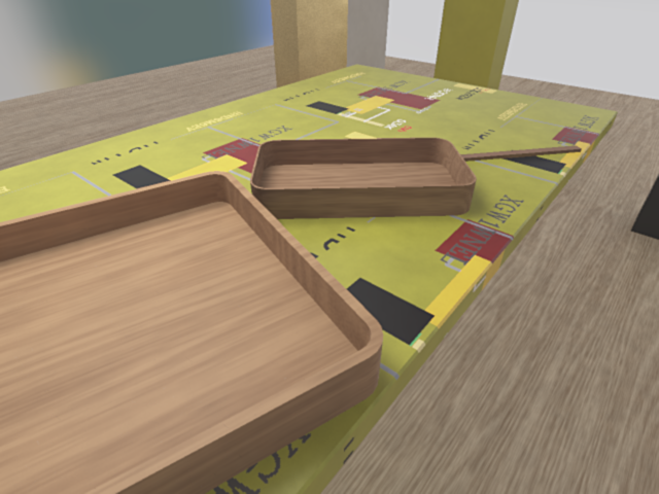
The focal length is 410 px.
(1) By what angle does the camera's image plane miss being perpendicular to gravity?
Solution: About 54 deg.
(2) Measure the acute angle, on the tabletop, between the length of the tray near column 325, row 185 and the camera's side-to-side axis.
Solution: About 2 deg.
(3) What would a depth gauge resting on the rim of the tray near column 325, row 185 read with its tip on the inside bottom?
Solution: About 3.5 centimetres.
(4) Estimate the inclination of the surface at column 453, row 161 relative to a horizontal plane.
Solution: About 90 deg.
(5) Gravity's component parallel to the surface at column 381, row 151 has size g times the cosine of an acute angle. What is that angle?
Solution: About 0 deg.
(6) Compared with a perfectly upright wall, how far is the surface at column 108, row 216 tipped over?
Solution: About 0 deg.
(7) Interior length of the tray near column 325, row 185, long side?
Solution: About 24.1 centimetres.
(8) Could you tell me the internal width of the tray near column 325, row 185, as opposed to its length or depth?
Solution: About 13.2 centimetres.
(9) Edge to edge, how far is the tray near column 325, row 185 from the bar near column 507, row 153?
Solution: About 0.7 centimetres.
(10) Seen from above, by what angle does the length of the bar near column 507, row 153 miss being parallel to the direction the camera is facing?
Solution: About 80 deg.
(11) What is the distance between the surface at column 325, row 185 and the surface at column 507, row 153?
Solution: About 26.7 centimetres.
